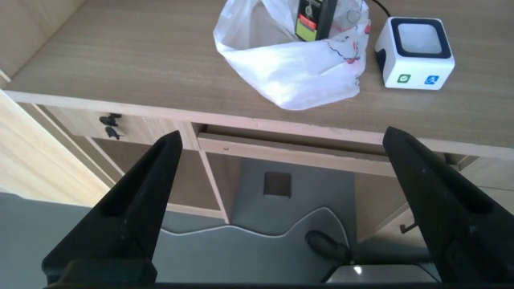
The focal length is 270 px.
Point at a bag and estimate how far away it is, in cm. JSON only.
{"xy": [302, 73], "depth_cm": 38.0}
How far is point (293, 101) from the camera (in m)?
0.41
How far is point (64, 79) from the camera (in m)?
0.46
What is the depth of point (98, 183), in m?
0.77
